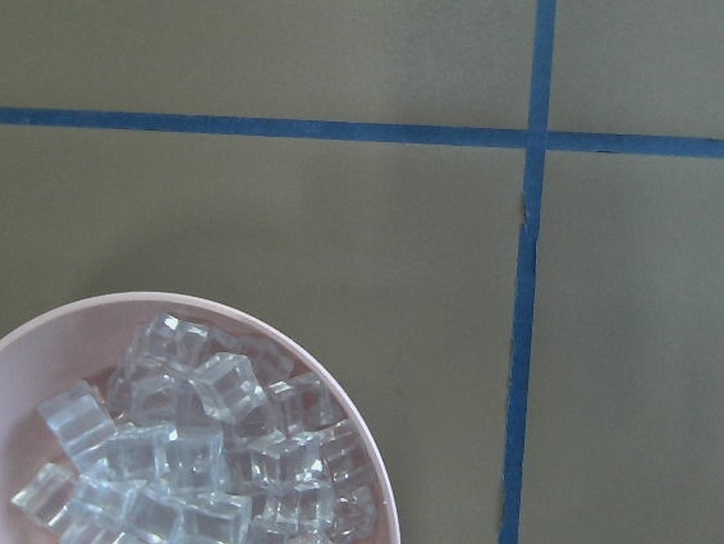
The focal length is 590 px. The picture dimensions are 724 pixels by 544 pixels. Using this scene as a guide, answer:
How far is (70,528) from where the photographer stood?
0.275 meters

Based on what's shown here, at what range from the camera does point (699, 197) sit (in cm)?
29.9

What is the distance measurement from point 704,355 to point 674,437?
0.145ft

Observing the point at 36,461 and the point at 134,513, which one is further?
the point at 36,461

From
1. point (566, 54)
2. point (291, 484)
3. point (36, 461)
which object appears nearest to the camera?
point (291, 484)

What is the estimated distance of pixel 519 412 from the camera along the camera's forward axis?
0.304 m

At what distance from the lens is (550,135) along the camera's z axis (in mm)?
310

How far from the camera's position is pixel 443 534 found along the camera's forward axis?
1.001 feet

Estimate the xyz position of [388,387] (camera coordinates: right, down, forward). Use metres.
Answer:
(0.014, 0.061, 0.314)

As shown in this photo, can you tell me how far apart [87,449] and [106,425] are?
13 mm

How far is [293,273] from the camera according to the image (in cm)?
32.5

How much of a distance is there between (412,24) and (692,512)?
0.962ft

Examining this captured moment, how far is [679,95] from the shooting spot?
303 mm

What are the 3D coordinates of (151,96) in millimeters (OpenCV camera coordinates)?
(-119, -100, 342)

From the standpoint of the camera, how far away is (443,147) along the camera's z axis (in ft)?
1.043

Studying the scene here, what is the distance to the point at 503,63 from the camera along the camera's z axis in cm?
31.6

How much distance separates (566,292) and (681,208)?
2.86 inches

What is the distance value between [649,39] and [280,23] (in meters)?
0.198

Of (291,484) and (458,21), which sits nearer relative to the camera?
(291,484)

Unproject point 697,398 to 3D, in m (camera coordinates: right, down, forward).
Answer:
(0.170, 0.064, 0.293)

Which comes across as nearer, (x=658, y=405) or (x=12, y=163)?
(x=658, y=405)

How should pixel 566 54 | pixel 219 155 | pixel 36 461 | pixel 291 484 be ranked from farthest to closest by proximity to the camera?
pixel 219 155 > pixel 566 54 > pixel 36 461 > pixel 291 484

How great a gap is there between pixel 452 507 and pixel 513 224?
152 mm
